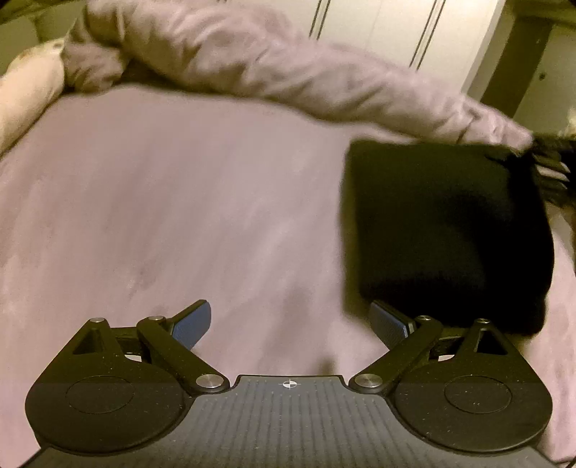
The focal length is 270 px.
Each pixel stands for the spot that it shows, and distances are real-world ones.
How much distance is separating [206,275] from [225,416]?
0.19 metres

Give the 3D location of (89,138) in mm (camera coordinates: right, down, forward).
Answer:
(-327, -165, 330)

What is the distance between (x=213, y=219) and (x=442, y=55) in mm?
2239

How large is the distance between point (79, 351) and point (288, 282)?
0.19 metres

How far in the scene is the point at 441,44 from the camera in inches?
55.76

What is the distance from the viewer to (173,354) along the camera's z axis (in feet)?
0.24

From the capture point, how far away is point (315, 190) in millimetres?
347

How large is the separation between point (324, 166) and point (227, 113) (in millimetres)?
222

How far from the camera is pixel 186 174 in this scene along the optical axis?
12.41 inches

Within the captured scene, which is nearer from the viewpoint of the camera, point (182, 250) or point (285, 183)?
point (182, 250)

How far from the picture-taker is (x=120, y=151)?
0.32 m

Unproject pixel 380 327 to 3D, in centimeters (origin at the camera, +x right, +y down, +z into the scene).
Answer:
(4.6, 4.5, 12.7)

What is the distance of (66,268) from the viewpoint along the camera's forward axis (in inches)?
7.41

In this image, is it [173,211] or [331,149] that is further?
[331,149]

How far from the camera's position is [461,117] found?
0.54 m

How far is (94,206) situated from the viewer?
0.806 ft

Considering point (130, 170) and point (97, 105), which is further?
point (97, 105)

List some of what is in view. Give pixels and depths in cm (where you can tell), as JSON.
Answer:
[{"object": "rolled pink duvet", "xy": [251, 61], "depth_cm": 47.5}, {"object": "black folded garment", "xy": [446, 230]}, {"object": "pink bed sheet", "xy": [172, 201], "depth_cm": 27.9}, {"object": "pale pillow", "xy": [28, 86]}]
